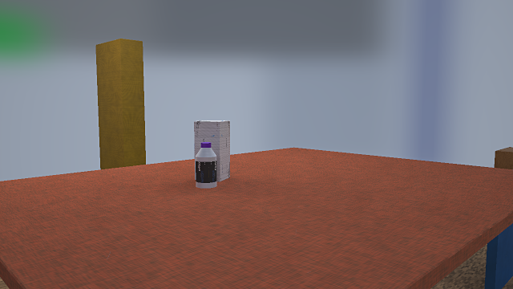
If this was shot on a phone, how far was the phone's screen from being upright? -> About 6°.
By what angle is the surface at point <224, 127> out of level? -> About 90°.
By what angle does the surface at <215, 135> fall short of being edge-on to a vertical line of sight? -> About 0°.
